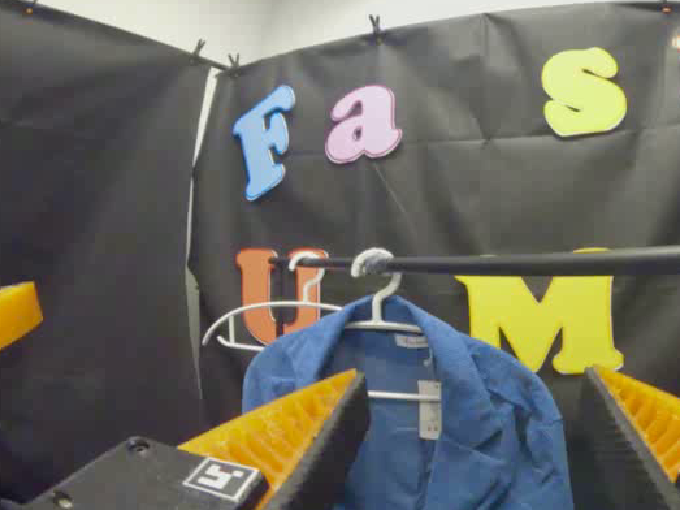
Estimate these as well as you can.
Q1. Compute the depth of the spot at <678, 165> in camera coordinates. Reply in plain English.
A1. The range from the camera to the spot at <678, 165> is 60.5 centimeters.

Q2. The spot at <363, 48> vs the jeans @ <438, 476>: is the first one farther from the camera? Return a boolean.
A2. This photo doesn't show any jeans.

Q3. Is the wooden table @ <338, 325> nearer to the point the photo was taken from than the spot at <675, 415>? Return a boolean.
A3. I don't see the wooden table anywhere in the frame.

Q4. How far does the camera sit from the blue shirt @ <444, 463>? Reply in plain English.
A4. The blue shirt @ <444, 463> appears at a camera distance of 40.3 centimeters.

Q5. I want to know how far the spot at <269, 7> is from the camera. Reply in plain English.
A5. Along the camera's viewing axis, the spot at <269, 7> is 187.6 centimeters out.

